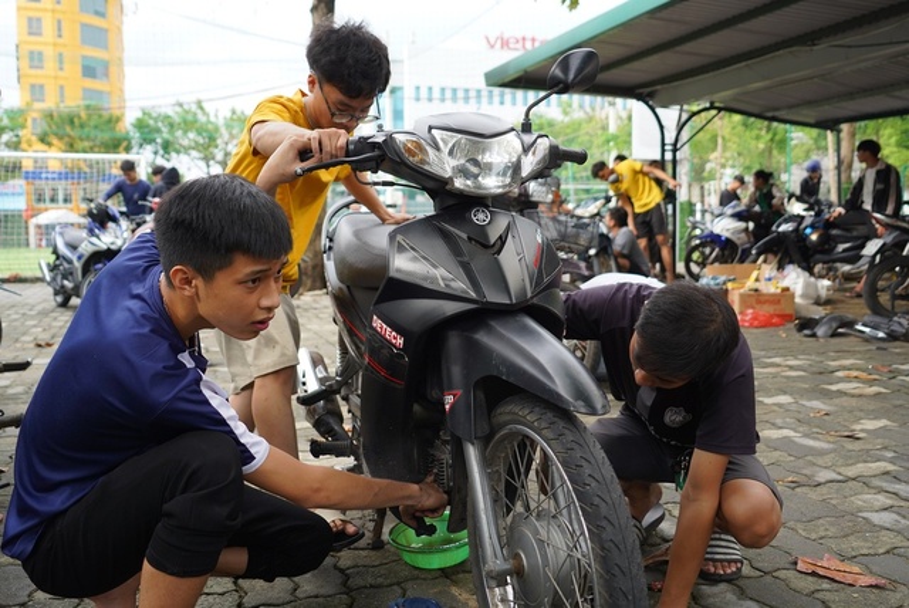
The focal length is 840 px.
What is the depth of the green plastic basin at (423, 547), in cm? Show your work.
Opposite edges: (388, 540), (468, 540)
True size ≈ 24.9 cm
Size in the image = 468 - 388 = 80 px
Distance = focal length · true size / size in the image = 840 · 24.9 / 80 = 261.4 cm
